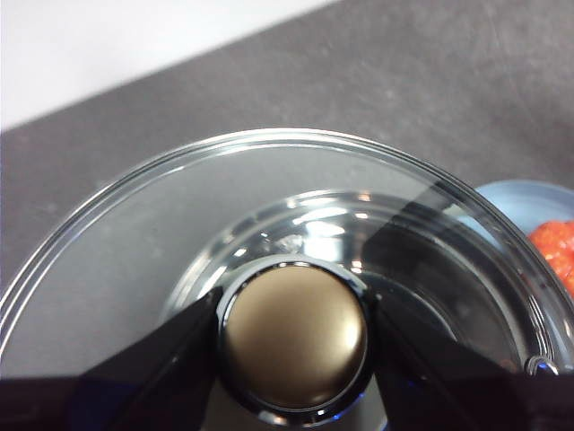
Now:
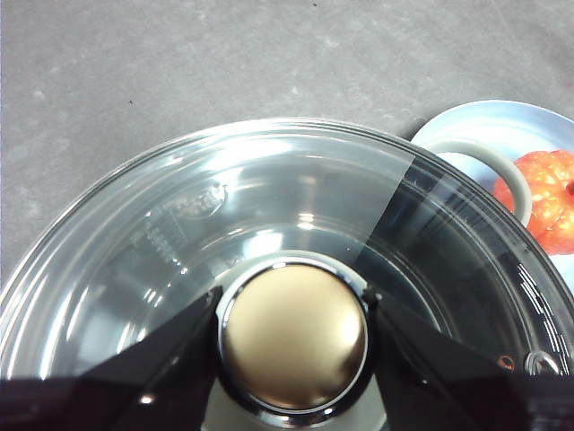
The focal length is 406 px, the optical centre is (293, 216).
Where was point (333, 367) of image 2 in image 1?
moved
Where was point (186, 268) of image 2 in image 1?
hidden
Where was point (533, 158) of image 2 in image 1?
[546, 226]
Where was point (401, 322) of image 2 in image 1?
on the gripper
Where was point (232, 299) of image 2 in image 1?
moved
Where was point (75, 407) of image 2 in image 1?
on the gripper
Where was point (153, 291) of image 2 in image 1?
hidden
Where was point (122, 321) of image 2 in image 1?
hidden
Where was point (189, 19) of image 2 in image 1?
[278, 118]
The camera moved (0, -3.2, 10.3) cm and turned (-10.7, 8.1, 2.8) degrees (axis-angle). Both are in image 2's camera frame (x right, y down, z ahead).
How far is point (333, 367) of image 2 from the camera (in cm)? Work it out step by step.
In image 1: it moved, so can't triangulate
Depth ≈ 10.3 cm
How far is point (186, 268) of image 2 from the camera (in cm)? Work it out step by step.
In image 1: hidden, so can't triangulate
Depth ≈ 20.4 cm
